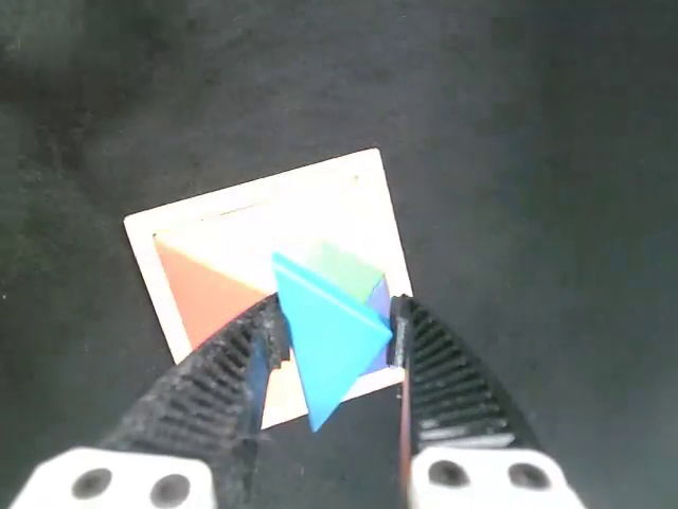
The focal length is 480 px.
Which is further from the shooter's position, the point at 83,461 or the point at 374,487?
the point at 374,487

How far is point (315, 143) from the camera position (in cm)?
24.3

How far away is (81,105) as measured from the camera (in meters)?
0.22

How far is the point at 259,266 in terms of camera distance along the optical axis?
9.55 inches

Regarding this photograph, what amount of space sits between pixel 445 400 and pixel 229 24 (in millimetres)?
199

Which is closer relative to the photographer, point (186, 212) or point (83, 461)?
point (83, 461)

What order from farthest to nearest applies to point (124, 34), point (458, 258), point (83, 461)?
1. point (458, 258)
2. point (124, 34)
3. point (83, 461)

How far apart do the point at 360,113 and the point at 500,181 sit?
0.292 feet

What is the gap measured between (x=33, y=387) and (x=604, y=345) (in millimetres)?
321

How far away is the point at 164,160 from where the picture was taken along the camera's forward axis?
227 millimetres

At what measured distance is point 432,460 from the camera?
0.08 metres

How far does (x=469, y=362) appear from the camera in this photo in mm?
102

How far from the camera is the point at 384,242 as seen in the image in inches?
10.11

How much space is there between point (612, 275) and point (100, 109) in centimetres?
29.9

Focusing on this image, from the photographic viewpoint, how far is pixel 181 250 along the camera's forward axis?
234 mm

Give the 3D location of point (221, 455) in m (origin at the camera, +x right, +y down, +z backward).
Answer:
(-0.019, 0.035, -0.081)

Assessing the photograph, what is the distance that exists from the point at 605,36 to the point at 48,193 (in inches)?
11.92

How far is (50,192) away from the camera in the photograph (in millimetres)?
218

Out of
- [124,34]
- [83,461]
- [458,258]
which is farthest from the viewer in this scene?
[458,258]

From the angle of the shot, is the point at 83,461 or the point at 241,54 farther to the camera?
the point at 241,54

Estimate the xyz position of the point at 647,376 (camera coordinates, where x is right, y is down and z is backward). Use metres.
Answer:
(0.206, 0.086, -0.316)

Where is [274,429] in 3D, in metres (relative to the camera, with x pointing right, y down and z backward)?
(-0.032, 0.100, -0.262)

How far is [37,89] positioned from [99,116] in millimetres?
26
